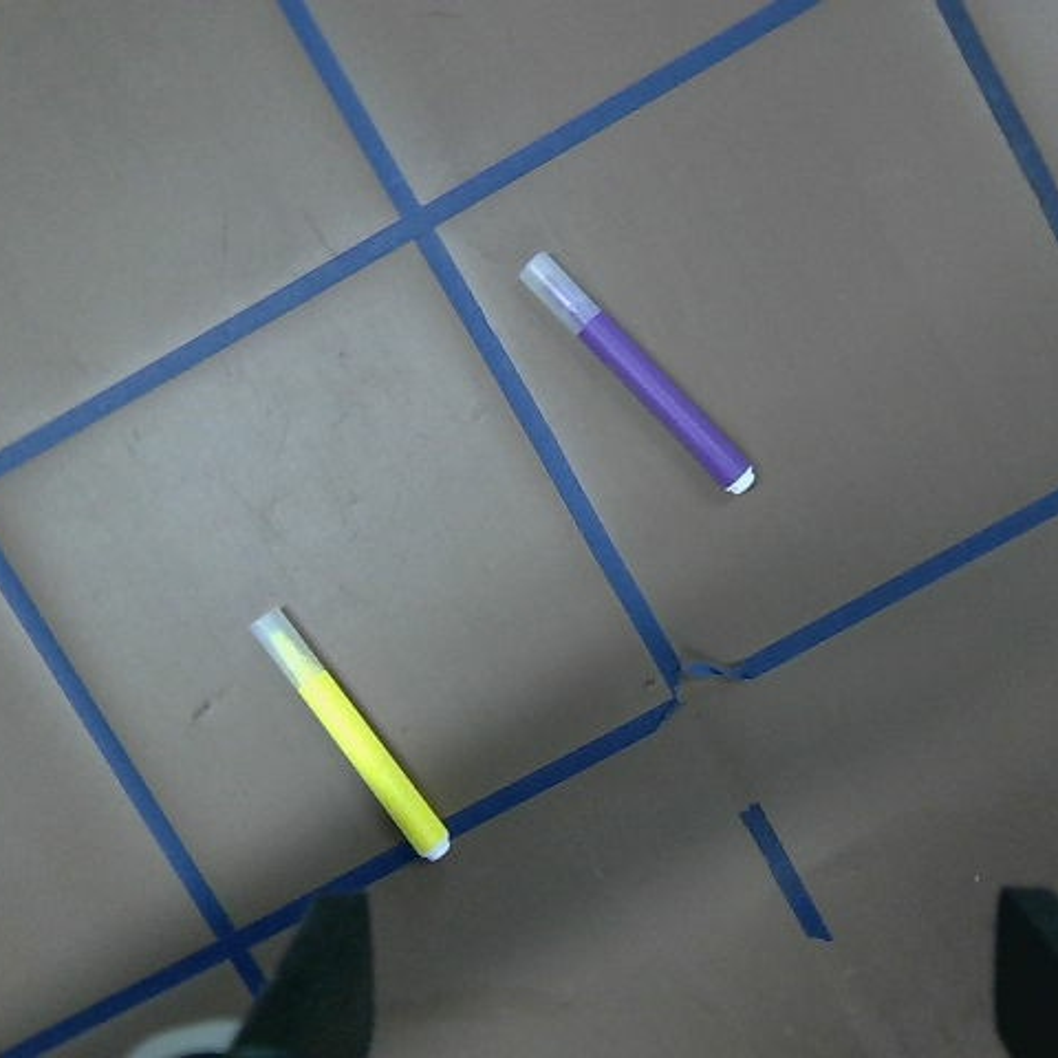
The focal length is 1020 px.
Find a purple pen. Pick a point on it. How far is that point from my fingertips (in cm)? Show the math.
Where the fingertips would meet: at (688, 899), depth ≈ 16.0 cm
Purple pen: at (547, 281), depth ≈ 43.1 cm
Ahead = object depth - fingertip depth = 43.1 - 16.0 = 27.1 cm
Right of the fingertips ≈ -3.9 cm
Down from the fingertips ≈ -16.3 cm
Distance = √(ahead² + right² + down²) = √(27.1² + (-3.9)² + (-16.3)²) = 31.9 cm
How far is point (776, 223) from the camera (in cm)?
43.6
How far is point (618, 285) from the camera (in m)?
0.44
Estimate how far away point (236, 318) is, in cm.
44.1
